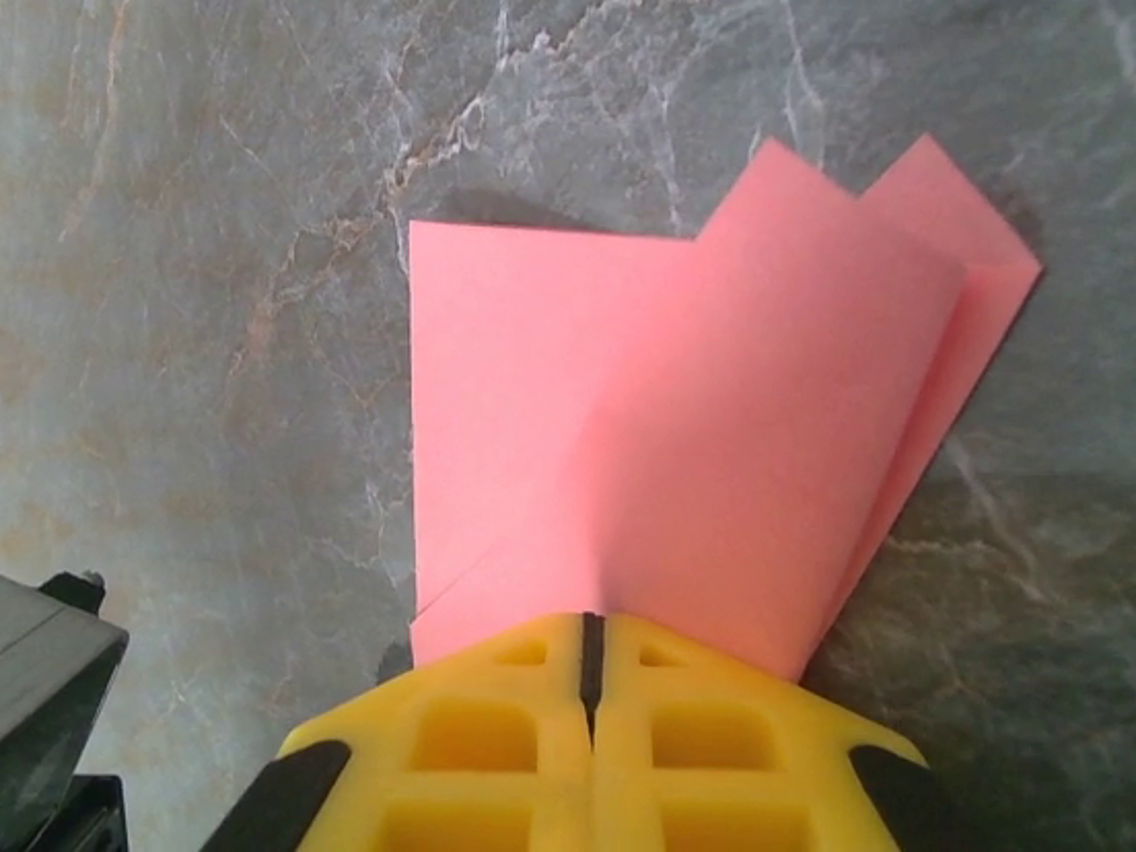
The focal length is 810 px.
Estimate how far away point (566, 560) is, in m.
0.097
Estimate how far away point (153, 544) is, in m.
0.247
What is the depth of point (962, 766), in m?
0.067
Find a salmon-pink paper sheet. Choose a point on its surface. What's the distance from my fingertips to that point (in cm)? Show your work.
Where the fingertips would meet: at (604, 654), depth ≈ 9.3 cm
Salmon-pink paper sheet: at (682, 435), depth ≈ 8.2 cm
Ahead = object depth − fingertip depth = 8.2 − 9.3 = -1.1 cm
Right of the fingertips ≈ 0.8 cm
Down from the fingertips ≈ -2.7 cm
Straight-line distance = √(ahead² + right² + down²) = √((-1.1)² + 0.8² + (-2.7)²) = 3.0 cm
